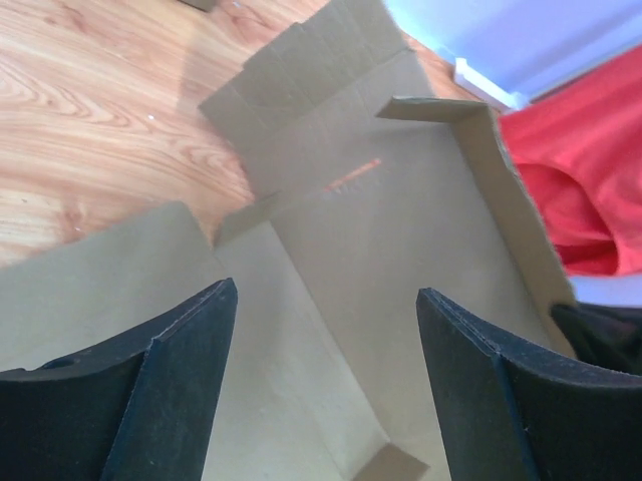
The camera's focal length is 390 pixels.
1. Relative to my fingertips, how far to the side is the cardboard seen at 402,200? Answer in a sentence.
The left/right displacement of the cardboard seen at 402,200 relative to the tool tip is 2.3 in to the right.
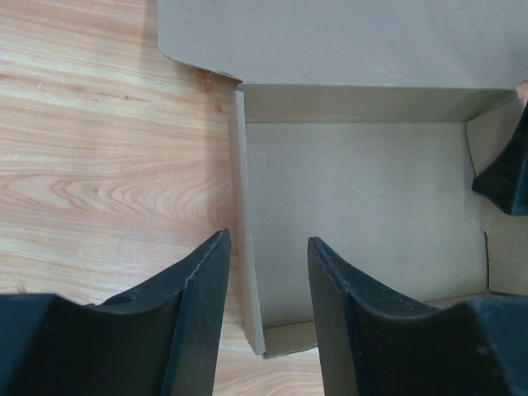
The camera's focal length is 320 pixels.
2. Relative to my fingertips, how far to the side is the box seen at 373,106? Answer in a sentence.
The left/right displacement of the box seen at 373,106 relative to the tool tip is 3.6 in to the right.
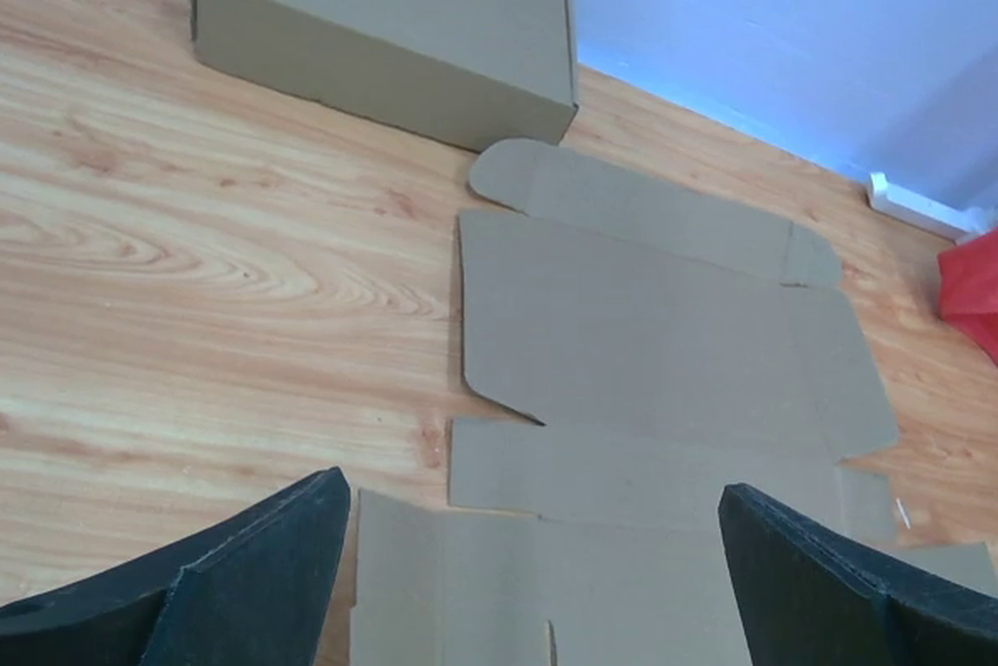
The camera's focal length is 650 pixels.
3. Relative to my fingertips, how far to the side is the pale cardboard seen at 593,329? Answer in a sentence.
The left/right displacement of the pale cardboard seen at 593,329 relative to the tool tip is 1.5 in to the right.
